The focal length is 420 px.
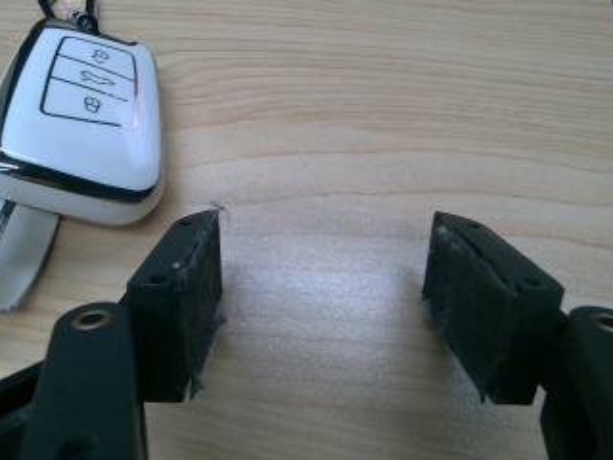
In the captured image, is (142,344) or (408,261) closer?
(142,344)

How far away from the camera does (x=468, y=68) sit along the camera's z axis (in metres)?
0.155

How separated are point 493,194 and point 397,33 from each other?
78mm

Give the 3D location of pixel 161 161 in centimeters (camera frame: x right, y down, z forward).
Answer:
(-3.9, -1.8, 11.0)

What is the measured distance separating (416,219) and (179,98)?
8.9 centimetres

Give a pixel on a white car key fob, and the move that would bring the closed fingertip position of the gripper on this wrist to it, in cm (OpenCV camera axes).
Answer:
(75,125), offset (-6.0, -3.1, -1.5)

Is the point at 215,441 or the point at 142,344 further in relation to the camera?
the point at 215,441

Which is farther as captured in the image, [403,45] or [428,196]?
[403,45]

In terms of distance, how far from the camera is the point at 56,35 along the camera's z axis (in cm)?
11.2

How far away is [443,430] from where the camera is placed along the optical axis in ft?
0.313

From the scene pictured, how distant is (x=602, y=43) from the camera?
165 mm

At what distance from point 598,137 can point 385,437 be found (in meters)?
0.121

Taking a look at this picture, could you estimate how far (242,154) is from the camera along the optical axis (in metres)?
0.131

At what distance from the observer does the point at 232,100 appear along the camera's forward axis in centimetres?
14.2

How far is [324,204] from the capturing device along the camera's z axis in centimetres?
12.3

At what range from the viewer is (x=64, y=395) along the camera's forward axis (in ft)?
0.158

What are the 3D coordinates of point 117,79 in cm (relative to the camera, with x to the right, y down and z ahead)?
(-5.3, -4.2, 11.5)
